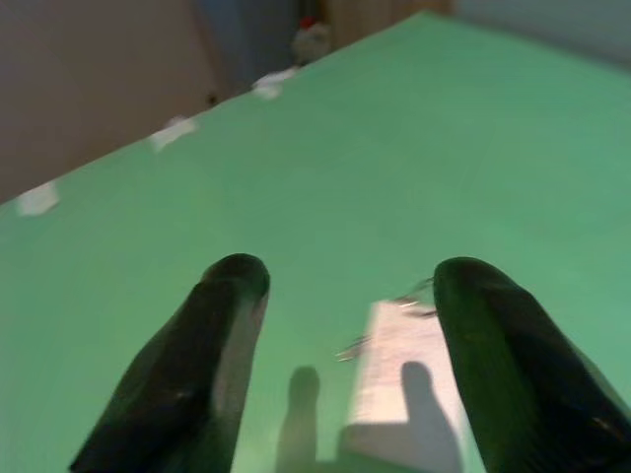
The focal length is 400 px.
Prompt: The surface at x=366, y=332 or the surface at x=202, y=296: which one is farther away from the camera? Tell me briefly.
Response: the surface at x=366, y=332

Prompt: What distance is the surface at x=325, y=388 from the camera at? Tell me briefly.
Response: About 21.8 centimetres from the camera.

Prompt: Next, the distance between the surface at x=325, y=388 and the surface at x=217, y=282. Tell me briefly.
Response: Around 15.9 centimetres, point to point.

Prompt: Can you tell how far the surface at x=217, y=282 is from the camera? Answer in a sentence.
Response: I'd estimate 7.9 centimetres.

